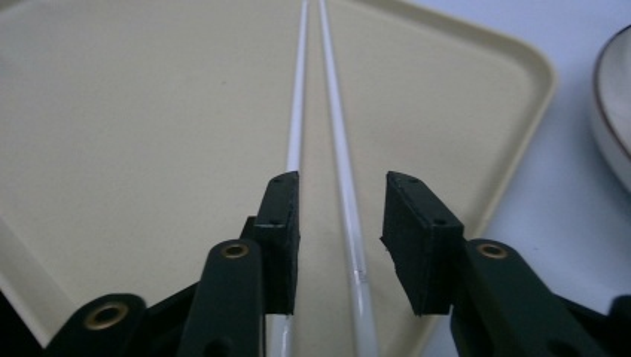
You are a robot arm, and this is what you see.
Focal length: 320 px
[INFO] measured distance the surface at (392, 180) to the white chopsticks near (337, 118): 9 cm
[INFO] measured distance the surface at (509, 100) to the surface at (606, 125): 5 cm
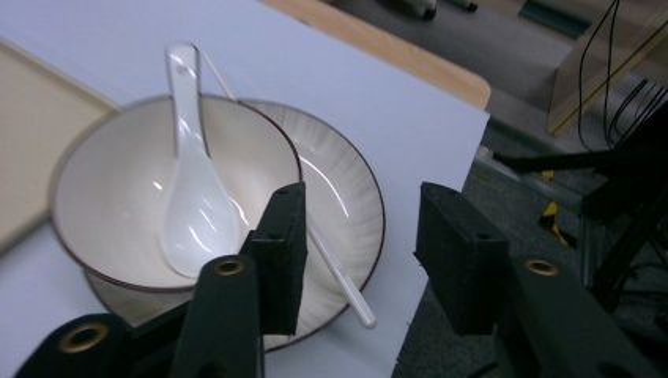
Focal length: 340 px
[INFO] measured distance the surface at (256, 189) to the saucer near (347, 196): 7 cm
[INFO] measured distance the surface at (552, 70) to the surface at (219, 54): 183 cm
